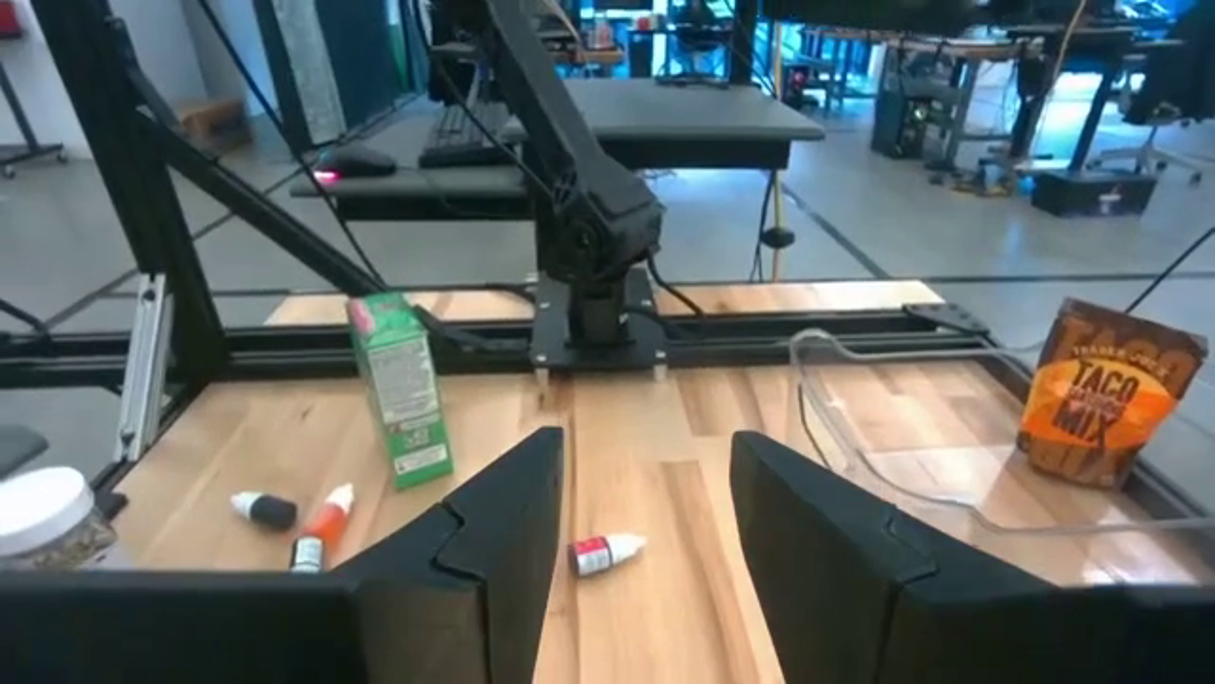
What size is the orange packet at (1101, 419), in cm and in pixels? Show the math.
True span ≈ 12.1 cm
Edges: (1081, 482), (1136, 316)
Apparent span = √((1136 - 1081)² + (482 - 316)²) = 175 px
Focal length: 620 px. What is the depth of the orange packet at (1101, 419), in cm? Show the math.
Depth = focal length × true span / apparent span = 620 × 12.1 / 175 = 42.9 cm
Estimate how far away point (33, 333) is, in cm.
60.0
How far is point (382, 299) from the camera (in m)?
0.427
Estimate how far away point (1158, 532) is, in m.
0.393
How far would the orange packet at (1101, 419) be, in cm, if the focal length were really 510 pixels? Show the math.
Depth = focal length × true span / apparent span = 510 × 12.1 / 175 = 35.3 cm
